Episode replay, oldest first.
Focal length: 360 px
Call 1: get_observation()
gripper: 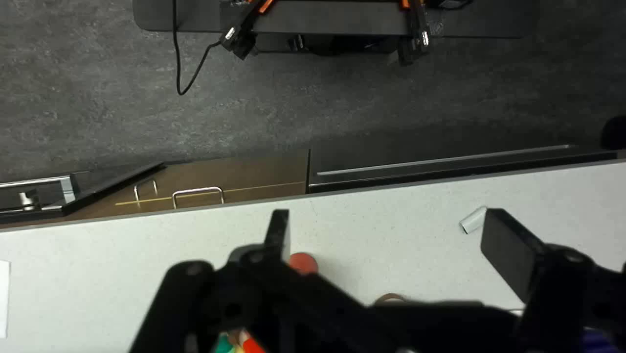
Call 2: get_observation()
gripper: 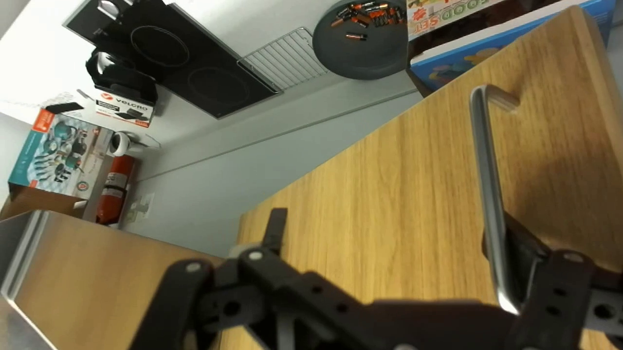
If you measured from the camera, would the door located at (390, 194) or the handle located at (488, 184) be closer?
handle
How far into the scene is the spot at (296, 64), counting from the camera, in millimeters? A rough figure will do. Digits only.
940
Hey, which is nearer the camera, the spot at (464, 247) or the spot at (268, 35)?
spot at (464, 247)
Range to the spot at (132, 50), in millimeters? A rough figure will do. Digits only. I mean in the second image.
935
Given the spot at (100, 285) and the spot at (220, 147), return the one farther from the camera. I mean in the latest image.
spot at (220, 147)
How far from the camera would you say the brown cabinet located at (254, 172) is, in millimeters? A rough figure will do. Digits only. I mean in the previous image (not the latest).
959
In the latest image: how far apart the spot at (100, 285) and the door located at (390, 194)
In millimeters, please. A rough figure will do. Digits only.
299
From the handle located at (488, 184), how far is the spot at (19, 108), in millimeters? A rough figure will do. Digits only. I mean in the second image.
1535
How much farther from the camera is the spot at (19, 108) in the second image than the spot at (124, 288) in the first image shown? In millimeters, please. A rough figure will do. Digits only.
561
